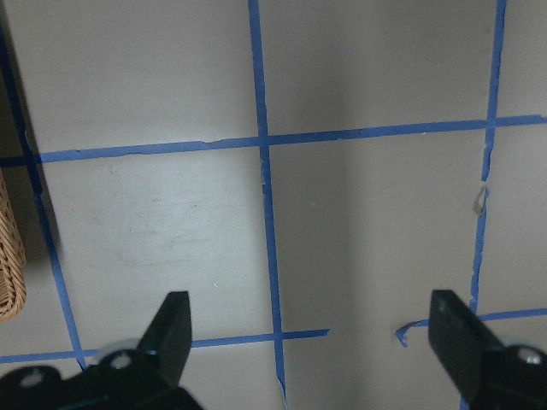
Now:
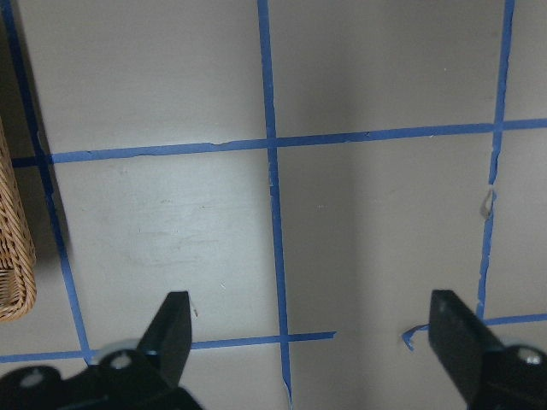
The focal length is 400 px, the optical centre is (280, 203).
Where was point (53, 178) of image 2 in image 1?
[42, 177]
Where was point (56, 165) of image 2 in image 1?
[45, 164]
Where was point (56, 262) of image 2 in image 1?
[47, 263]
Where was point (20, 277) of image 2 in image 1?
[9, 278]
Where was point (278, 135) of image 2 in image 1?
[270, 133]
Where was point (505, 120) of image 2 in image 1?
[498, 116]
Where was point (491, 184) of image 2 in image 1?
[483, 180]
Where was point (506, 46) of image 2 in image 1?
[499, 42]
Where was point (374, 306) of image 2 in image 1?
[368, 303]
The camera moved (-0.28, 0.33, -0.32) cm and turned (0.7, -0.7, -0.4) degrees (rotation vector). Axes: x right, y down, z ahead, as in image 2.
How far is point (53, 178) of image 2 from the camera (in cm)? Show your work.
Same point in image 1: (42, 177)
Lens distortion: small
Corrected for the turn = (42, 177) rotated by (-0.7, 0.7, 0.4) degrees = (49, 180)
Parallax in x = 49 - 53 = -4 px, too small to triangulate
Depth ≈ 41.3 cm
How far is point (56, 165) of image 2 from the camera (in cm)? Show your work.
Same point in image 1: (45, 164)
Lens distortion: small
Corrected for the turn = (45, 164) rotated by (-0.7, 0.7, 0.4) degrees = (52, 168)
Parallax in x = 52 - 56 = -4 px, too small to triangulate
Depth ≈ 40.9 cm
